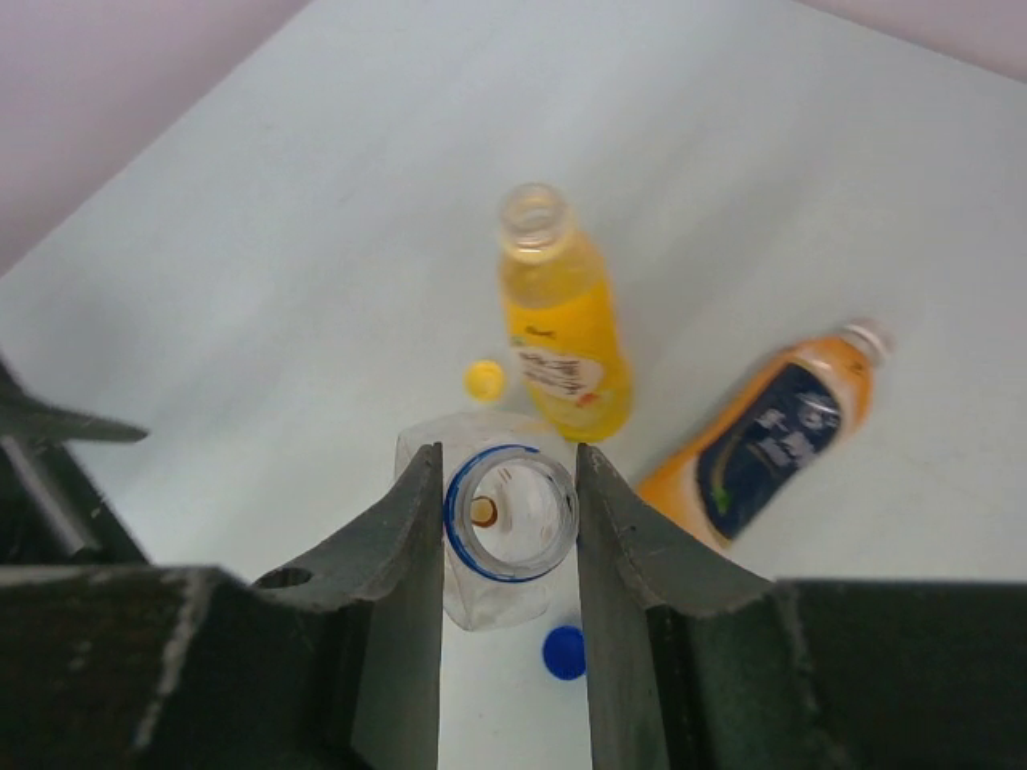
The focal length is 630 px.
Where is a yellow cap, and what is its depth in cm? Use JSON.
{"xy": [483, 377], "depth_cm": 46.3}
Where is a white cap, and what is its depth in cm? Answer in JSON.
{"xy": [864, 332], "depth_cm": 37.9}
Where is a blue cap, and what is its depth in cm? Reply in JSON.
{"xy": [565, 642], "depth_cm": 38.0}
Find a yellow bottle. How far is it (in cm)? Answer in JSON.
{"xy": [557, 297], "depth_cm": 27.8}
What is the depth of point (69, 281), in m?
0.593
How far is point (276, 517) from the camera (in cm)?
45.8
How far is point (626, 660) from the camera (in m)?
0.084
